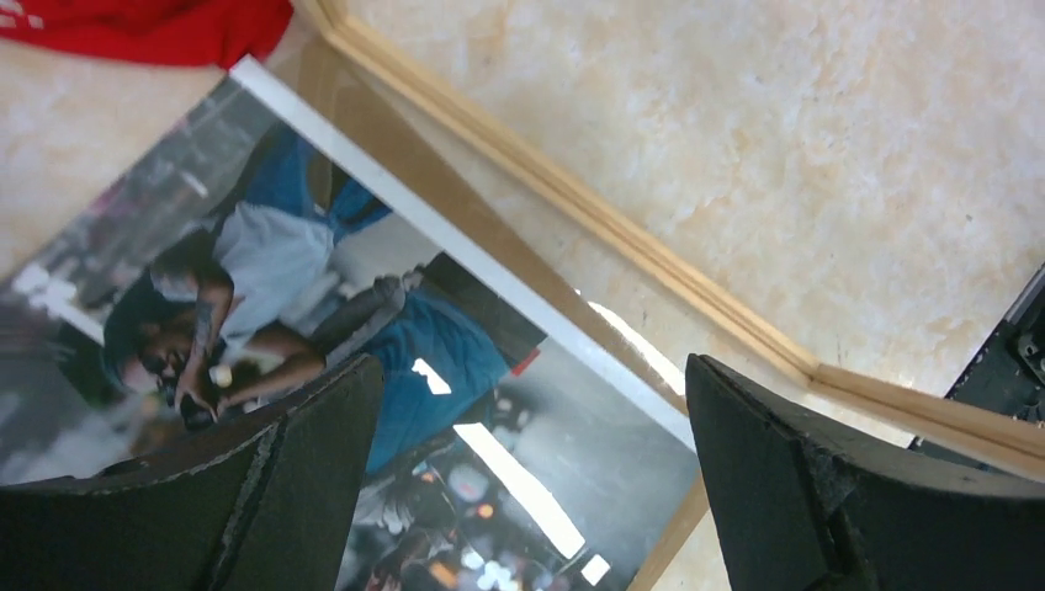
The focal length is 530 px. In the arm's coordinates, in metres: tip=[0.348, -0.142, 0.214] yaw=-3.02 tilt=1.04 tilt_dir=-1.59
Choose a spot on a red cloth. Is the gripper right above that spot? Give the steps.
Red cloth: at (147, 31)
Where the gripper would land: (460, 373)
Gap right in the image ≈ -0.182 m
Gap up in the image ≈ 0.187 m
Image right, in the arm's axes = (cos(yaw), sin(yaw)) = (cos(-3.02), sin(-3.02)) = (-0.993, -0.121)
Image up, in the arm's axes = (-sin(yaw), cos(yaw)) = (0.121, -0.993)
Move = gap right * image right + gap up * image up = -0.182 * (-0.993, -0.121) + 0.187 * (0.121, -0.993) = (0.203, -0.164) m
Target = tip + move = (0.348, -0.142) + (0.203, -0.164) = (0.551, -0.306) m
Length of the move = sqrt(0.203^2 + (-0.164)^2) = 0.261 m
Lined up (within 0.02 m)? 0.261 >= 0.02, so no
